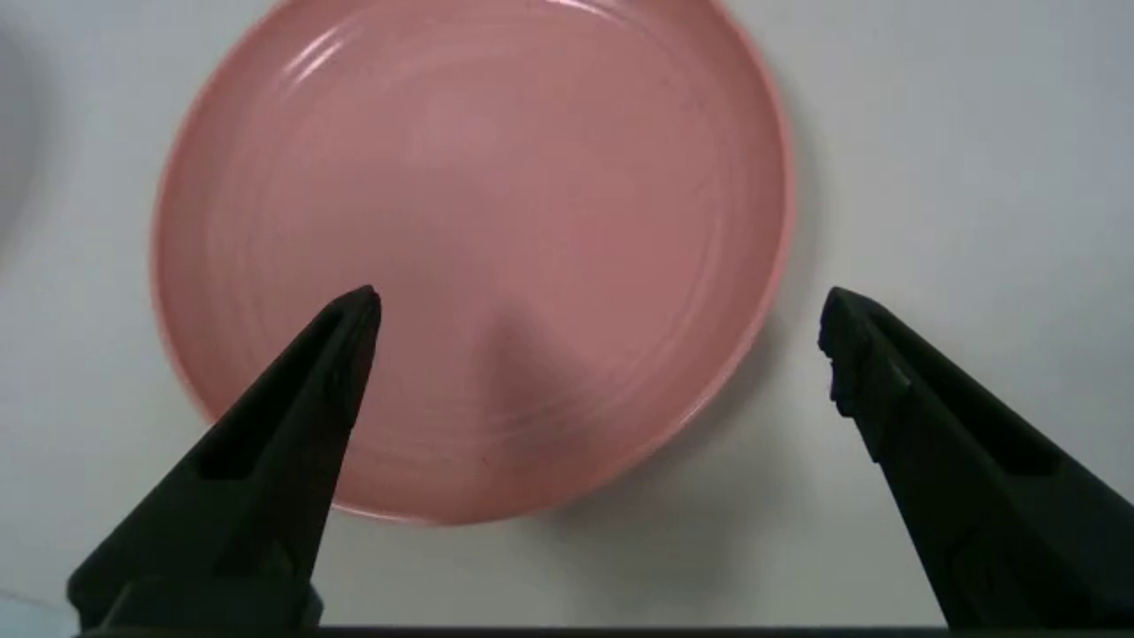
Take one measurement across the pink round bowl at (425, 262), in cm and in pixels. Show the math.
True size ~ 16.4 cm
Opposite edges: (153, 262), (782, 262)
Size in the image = 782 - 153 = 629 px
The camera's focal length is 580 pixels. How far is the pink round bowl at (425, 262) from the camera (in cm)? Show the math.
Distance = focal length * true size / size in the image = 580 * 16.4 / 629 = 15.1 cm
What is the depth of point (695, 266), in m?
0.14
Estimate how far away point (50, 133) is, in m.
0.20
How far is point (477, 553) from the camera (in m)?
0.14
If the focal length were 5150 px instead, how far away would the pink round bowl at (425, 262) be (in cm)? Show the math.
Distance = focal length * true size / size in the image = 5150 * 16.4 / 629 = 134.3 cm
